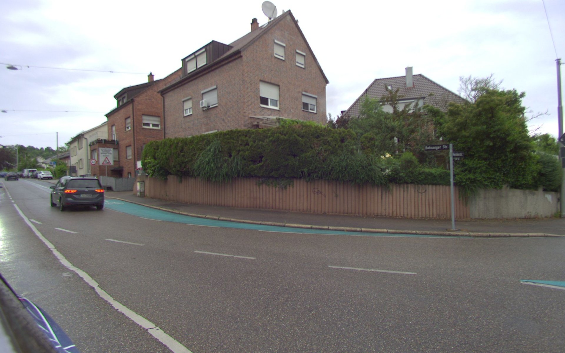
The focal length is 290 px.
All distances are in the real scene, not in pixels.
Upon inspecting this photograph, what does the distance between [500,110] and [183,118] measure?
64.0ft

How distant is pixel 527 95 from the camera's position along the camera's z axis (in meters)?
14.4

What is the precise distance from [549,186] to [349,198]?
11.4 metres

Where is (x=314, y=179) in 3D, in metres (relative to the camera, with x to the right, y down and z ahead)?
(1.74, 0.16, 14.16)

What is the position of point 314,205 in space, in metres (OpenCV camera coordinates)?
(1.75, 1.41, 14.15)

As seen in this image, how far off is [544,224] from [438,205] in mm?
4023

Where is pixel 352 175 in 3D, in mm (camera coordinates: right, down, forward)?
(3430, -14, 13540)

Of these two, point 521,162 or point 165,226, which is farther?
point 521,162

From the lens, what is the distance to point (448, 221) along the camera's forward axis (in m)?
12.8

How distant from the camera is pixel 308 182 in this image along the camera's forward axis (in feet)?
46.7

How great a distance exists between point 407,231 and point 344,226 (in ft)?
6.84

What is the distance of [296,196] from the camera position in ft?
47.2

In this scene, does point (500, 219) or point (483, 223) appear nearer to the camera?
point (483, 223)

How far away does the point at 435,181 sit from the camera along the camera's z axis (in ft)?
45.1

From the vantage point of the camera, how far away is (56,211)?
14.2 m

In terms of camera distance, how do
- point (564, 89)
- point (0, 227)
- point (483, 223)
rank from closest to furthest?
1. point (0, 227)
2. point (483, 223)
3. point (564, 89)

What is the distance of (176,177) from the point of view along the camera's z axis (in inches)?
710

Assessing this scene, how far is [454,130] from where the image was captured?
12924mm

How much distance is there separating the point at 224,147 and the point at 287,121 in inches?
161

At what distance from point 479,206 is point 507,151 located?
2746 mm

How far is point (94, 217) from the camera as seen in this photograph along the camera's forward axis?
12.4m

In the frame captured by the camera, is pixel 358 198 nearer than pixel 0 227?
No

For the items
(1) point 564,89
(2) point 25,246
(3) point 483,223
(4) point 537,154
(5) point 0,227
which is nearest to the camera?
(2) point 25,246
